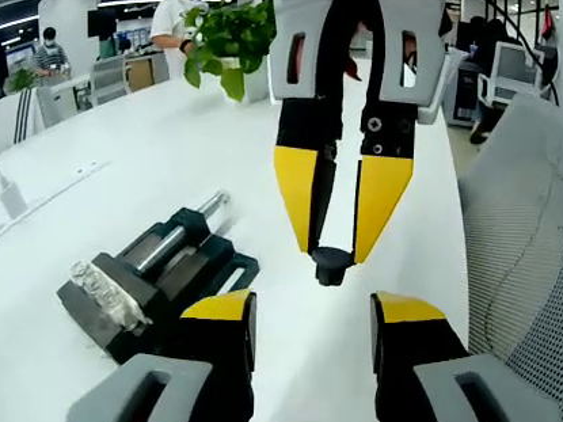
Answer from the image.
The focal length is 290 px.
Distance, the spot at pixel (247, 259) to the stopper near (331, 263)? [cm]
About 14.6 cm.
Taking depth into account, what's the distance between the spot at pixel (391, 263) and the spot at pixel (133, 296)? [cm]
About 21.4 cm.
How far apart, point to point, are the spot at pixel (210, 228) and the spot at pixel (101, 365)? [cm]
About 18.5 cm.
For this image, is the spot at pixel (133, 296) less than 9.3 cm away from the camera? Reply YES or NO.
NO.
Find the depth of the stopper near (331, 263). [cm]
About 11.8 cm.
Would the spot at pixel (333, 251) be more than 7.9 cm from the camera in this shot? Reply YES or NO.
YES.
